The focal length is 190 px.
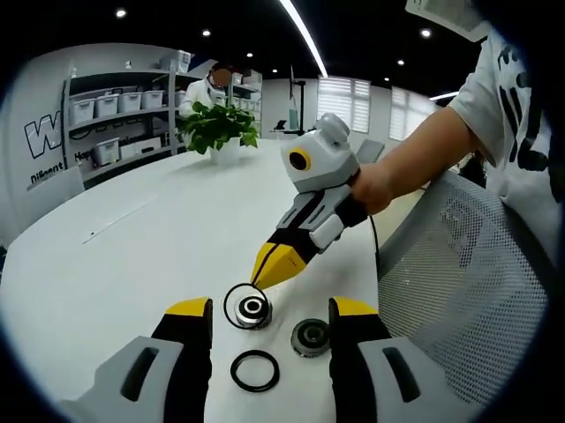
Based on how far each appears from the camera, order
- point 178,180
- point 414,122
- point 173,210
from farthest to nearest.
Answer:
point 414,122, point 178,180, point 173,210

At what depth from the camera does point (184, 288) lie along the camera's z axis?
0.216 meters

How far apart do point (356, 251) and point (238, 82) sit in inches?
156.57

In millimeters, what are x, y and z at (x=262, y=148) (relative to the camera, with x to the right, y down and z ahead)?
(-108, -464, 1248)

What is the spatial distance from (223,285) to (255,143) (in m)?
0.636

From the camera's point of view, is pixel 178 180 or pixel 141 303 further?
pixel 178 180

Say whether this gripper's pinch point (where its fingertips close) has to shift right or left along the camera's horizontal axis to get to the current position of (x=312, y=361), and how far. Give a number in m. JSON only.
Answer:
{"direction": "right", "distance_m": 0.031}

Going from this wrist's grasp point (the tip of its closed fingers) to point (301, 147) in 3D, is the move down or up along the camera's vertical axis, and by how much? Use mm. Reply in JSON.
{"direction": "up", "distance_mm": 130}

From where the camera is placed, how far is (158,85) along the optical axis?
6.048 feet

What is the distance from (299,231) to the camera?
17.9 cm

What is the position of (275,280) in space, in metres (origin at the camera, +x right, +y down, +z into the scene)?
(-0.002, 0.059, 0.160)

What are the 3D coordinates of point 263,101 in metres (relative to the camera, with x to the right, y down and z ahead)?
(-0.437, -3.410, 4.887)

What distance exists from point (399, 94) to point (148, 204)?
5930 millimetres

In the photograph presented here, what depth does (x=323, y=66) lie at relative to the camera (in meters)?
3.317

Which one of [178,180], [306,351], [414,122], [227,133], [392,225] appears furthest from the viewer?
[414,122]

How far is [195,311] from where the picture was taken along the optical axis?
3.30 inches

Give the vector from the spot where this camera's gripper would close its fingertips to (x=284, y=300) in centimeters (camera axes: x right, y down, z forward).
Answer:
(0.5, 4.8, 9.8)

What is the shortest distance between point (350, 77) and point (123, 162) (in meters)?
5.565

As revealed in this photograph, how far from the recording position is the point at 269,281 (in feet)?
0.523

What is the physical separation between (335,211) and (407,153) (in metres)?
0.162

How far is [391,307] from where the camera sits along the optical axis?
208 millimetres

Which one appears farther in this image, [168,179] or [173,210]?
[168,179]

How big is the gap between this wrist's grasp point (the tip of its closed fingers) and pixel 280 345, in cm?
8.9

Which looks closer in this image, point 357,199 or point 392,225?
point 357,199

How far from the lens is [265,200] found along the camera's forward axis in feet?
1.557

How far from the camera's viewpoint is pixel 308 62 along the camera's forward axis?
3.660m

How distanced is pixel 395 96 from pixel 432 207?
5663 mm
